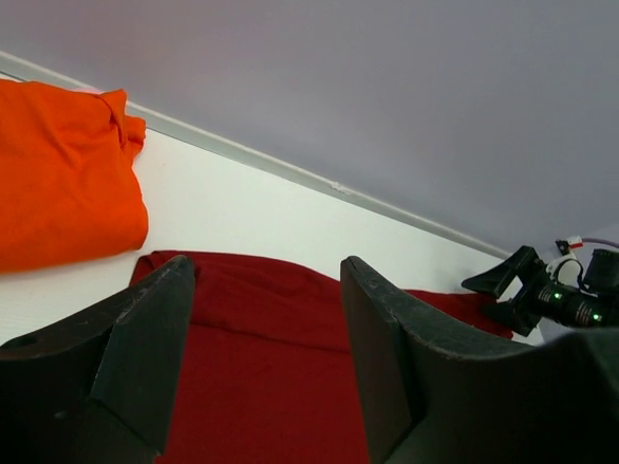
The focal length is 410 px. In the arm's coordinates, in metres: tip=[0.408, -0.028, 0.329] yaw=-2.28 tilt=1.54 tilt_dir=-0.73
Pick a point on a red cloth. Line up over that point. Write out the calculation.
Red cloth: at (267, 394)
Spot straight below the gripper: (95, 416)
Gap right in the picture ≈ 0.174 m
Gap up in the picture ≈ 0.040 m
Picture right, in the arm's axes = (cos(yaw), sin(yaw)) = (cos(-2.28), sin(-2.28)) = (-0.651, -0.759)
Picture up, in the arm's axes = (-sin(yaw), cos(yaw)) = (0.759, -0.651)
Move = gap right · picture right + gap up · picture up = 0.174 · (-0.651, -0.759) + 0.040 · (0.759, -0.651) = (-0.083, -0.158) m
New position = tip + move = (0.408, -0.028) + (-0.083, -0.158) = (0.325, -0.186) m
Distance to move = √((-0.083)² + (-0.158)²) = 0.178 m
Lined up before the move (within 0.02 m)? 0.178 ≥ 0.02, so no
